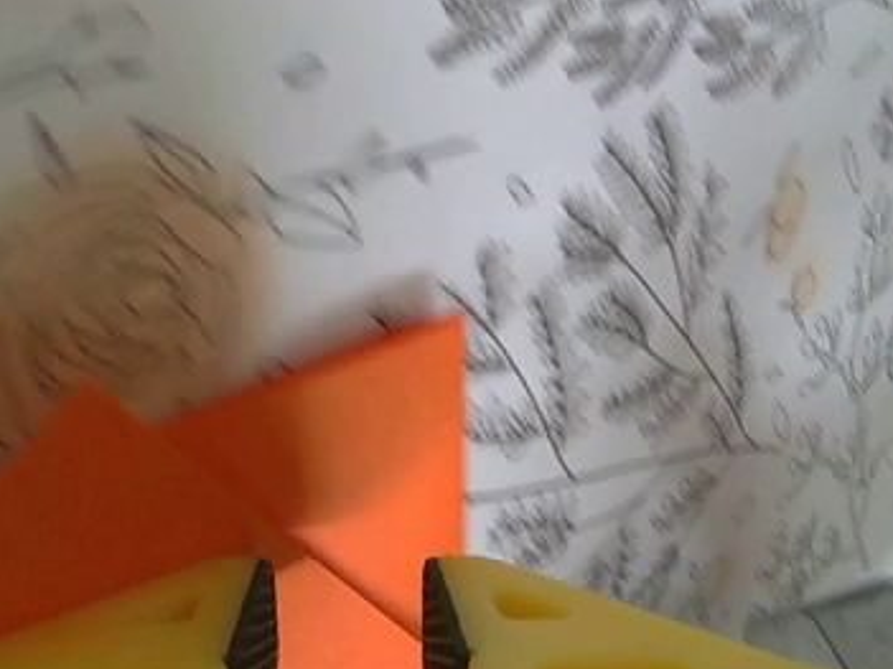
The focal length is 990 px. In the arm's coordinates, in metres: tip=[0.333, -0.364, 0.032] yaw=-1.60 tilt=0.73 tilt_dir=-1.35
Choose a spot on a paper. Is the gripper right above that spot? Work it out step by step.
Paper: pixel (352, 438)
Spot straight below the gripper: (304, 565)
Error right in the image ≈ 0.008 m
Error up in the image ≈ 0.011 m
Image right, in the arm's axes = (cos(yaw), sin(yaw)) = (cos(-1.60), sin(-1.60)) = (-0.029, -1.000)
Image up, in the arm's axes = (-sin(yaw), cos(yaw)) = (1.000, -0.029)
Move = error right × image right + error up × image up = 0.008 × (-0.029, -1.000) + 0.011 × (1.000, -0.029) = (0.011, -0.008) m
Target = tip + move = (0.333, -0.364) + (0.011, -0.008) = (0.344, -0.372) m
Length of the move = √(0.011² + (-0.008)²) = 0.014 m
Lined up (within 0.02 m)? 0.014 < 0.02, so yes
